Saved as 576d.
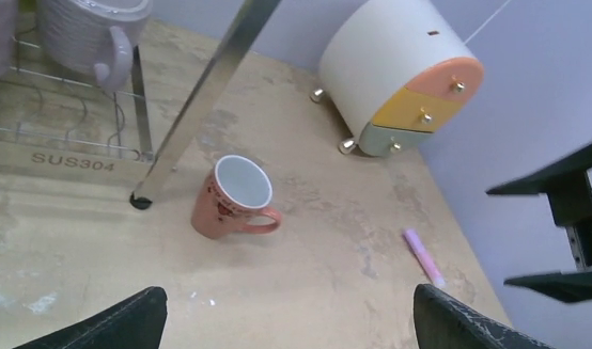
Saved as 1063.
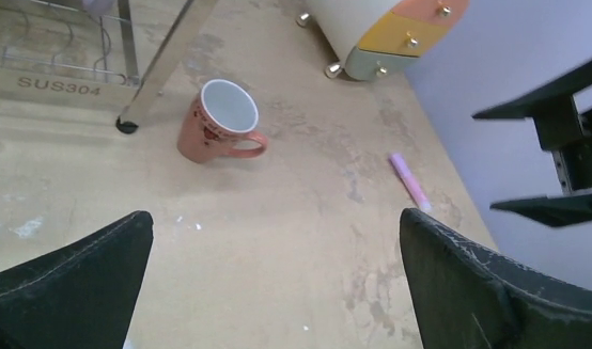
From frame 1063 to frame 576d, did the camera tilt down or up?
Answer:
up
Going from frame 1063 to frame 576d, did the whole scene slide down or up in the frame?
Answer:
down
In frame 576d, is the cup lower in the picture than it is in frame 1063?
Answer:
yes
